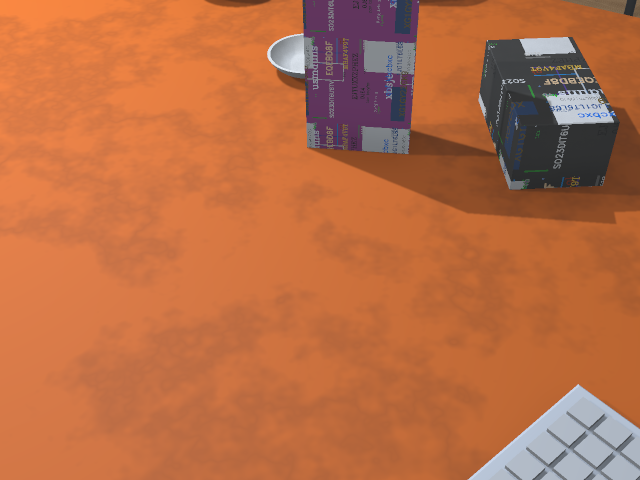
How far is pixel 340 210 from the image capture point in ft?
2.202

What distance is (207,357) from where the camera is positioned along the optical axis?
1.839 ft

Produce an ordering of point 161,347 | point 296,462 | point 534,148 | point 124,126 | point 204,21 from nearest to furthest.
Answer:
1. point 296,462
2. point 161,347
3. point 534,148
4. point 124,126
5. point 204,21

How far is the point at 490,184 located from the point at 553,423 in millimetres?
250

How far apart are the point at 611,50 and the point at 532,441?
1.667 feet

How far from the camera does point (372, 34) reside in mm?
652

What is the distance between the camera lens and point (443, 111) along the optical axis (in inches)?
30.46

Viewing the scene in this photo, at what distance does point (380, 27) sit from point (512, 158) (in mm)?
149

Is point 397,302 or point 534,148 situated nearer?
point 397,302

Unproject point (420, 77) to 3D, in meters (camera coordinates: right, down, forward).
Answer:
(0.098, -0.159, 0.818)

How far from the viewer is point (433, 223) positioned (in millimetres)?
658

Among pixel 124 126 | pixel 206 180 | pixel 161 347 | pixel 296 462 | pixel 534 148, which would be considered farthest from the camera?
pixel 124 126

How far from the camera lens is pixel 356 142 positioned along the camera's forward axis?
0.723 metres

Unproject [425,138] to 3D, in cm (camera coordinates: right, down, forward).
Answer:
(9.4, -9.0, 74.2)

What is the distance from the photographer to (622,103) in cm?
77.9

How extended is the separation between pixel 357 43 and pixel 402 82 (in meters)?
0.050

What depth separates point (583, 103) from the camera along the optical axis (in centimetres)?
66.4

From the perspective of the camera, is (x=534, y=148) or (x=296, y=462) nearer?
(x=296, y=462)

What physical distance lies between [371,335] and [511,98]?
0.776 feet

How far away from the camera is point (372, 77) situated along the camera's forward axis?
2.225 ft

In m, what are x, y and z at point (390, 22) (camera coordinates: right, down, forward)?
(0.054, -0.168, 0.643)

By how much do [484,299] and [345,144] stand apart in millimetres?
205
